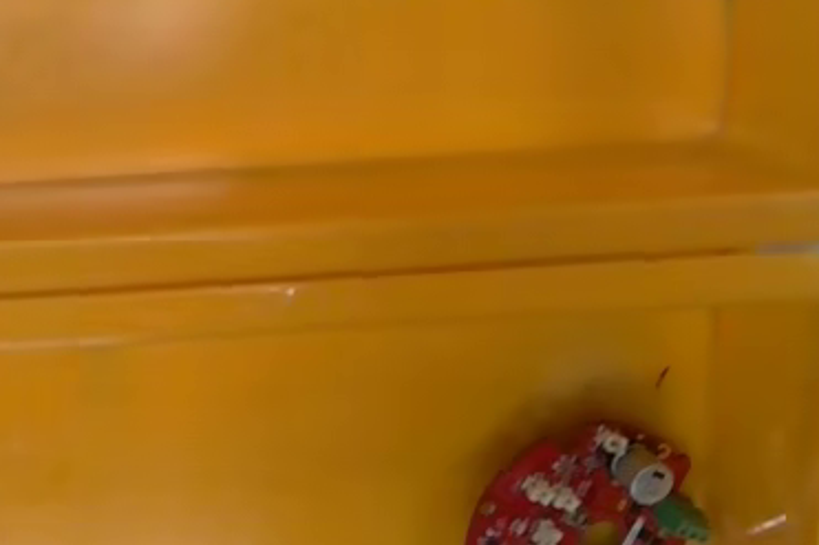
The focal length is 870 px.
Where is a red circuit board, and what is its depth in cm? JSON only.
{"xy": [583, 519], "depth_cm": 31.7}
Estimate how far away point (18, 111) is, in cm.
28.8
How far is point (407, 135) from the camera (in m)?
0.295
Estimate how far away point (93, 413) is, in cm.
31.1
